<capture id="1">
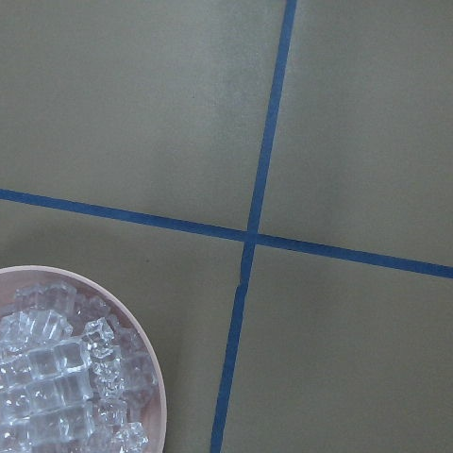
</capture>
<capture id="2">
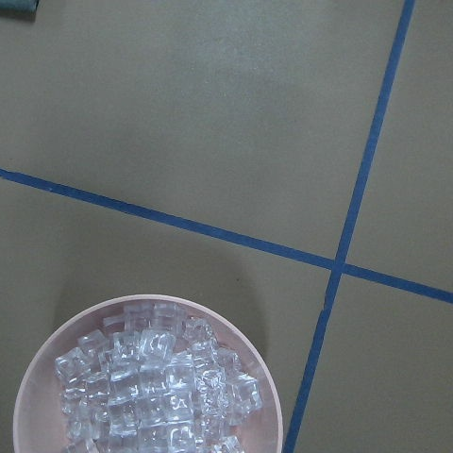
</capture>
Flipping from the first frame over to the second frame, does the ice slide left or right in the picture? right
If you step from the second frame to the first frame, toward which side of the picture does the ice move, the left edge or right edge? left edge
